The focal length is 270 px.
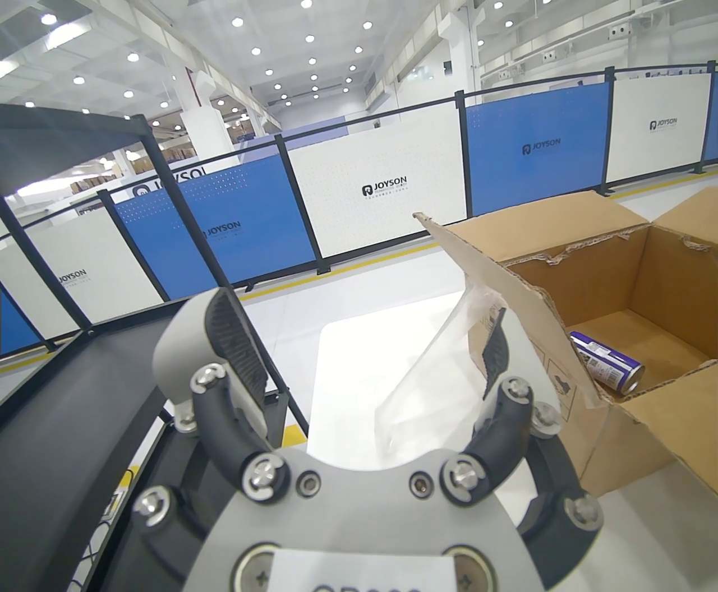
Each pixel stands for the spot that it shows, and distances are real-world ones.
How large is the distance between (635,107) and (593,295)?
337.4 centimetres

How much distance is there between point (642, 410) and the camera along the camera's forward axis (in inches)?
6.28

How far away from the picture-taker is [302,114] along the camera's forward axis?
5.467 m

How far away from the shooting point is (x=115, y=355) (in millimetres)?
484

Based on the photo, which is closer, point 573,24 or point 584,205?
point 584,205

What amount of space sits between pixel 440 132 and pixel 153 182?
2.333 m

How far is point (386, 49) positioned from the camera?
4885 mm

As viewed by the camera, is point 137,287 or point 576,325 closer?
point 576,325

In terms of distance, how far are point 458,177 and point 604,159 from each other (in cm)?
155.2

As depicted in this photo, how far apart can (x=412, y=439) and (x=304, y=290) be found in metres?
2.081

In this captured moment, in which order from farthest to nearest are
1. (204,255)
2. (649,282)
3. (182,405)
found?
(204,255) → (649,282) → (182,405)

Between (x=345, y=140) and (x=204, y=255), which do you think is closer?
(x=204, y=255)

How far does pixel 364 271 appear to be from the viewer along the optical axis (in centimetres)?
238.1

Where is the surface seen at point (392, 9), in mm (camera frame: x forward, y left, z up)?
(4008, -411, 4631)

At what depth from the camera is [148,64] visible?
125.14 inches

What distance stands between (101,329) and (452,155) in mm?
2523

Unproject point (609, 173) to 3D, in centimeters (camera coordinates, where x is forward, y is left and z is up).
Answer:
(253.6, -244.8, 124.3)

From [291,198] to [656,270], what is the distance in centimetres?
229.4

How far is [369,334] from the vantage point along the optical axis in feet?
1.877

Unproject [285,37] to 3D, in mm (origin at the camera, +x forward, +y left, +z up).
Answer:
(4051, 1307, 4161)

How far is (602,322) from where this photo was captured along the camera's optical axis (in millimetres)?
430

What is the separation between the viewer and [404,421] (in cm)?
38.0

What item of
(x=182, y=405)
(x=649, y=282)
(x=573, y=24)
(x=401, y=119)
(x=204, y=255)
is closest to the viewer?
(x=182, y=405)
